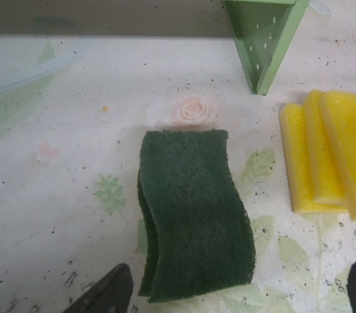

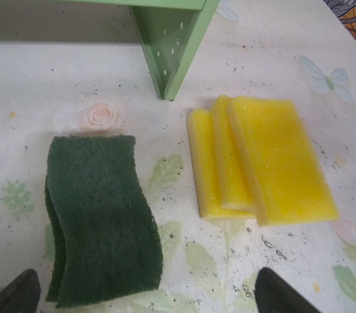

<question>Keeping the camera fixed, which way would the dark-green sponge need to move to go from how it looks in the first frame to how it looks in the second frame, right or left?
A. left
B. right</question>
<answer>A.</answer>
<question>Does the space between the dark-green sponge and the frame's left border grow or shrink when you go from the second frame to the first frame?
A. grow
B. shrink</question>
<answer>A.</answer>
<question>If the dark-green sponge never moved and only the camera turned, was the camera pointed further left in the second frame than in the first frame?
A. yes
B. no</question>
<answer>B.</answer>
